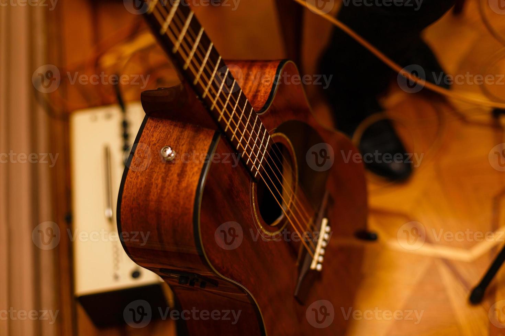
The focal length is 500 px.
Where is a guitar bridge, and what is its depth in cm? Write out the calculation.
Location: (315, 259)
Opposite edges: (300, 302), (328, 193)
Size in the image = sqrt((328 - 300)^2 + (302 - 193)^2) = 113 px
Actual size: about 14.7 cm
Distance = focal length * actual size / size in the image = 500 * 14.7 / 113 = 65.0 cm
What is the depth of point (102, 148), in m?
0.76
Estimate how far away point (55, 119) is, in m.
0.91
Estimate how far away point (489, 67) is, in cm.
87.7
